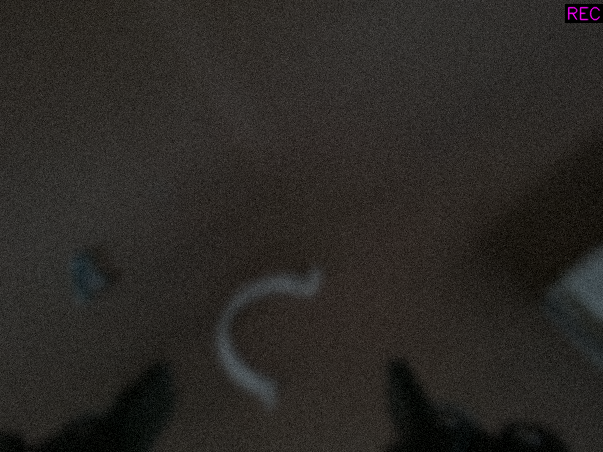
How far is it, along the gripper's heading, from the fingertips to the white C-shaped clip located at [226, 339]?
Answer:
27.8 cm.
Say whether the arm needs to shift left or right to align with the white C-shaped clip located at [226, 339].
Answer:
Left.
